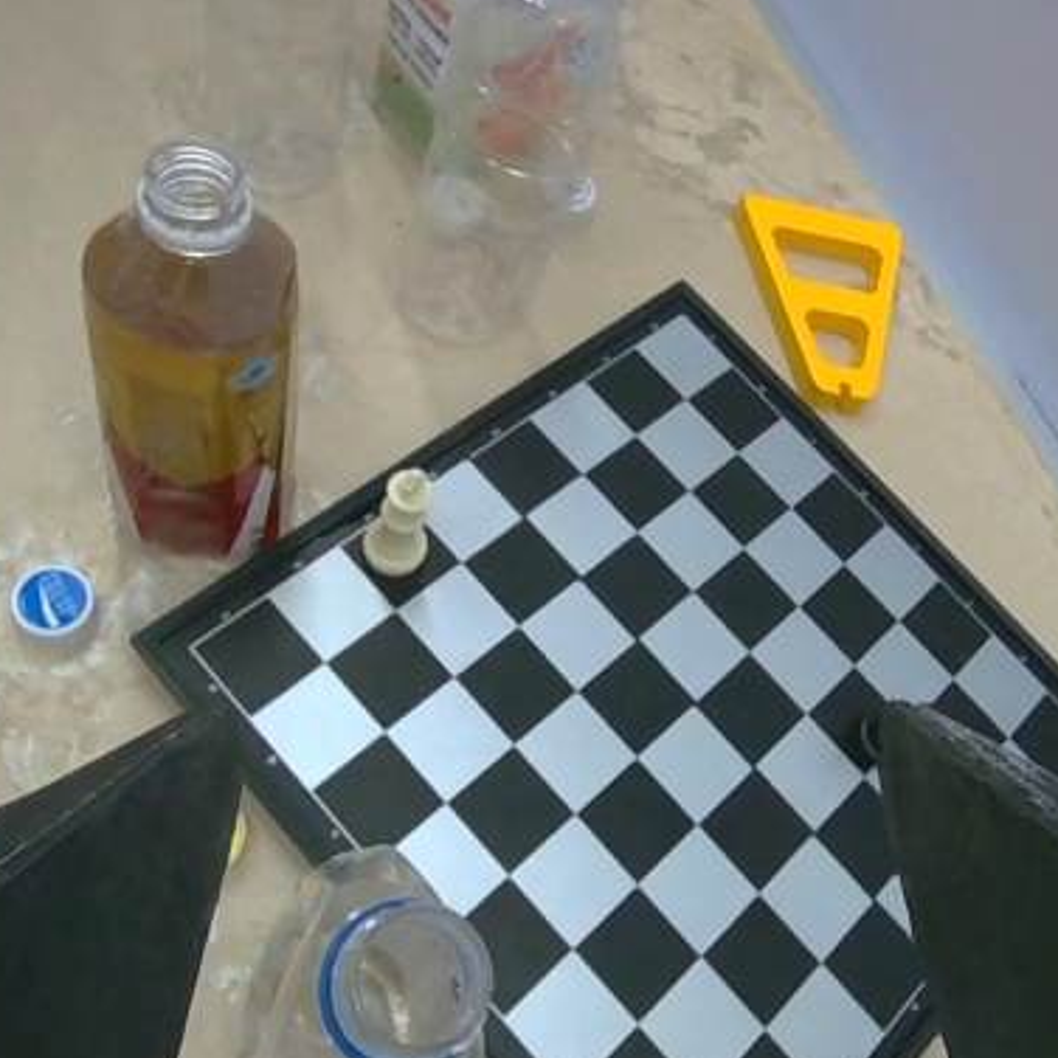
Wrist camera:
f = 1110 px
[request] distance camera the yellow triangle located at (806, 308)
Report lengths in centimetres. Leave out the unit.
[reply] 57.6
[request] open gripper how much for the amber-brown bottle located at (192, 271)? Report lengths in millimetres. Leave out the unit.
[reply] 63
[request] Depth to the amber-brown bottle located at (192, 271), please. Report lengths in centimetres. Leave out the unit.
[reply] 31.5
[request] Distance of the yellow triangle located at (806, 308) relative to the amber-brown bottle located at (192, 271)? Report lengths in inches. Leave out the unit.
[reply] 13.9
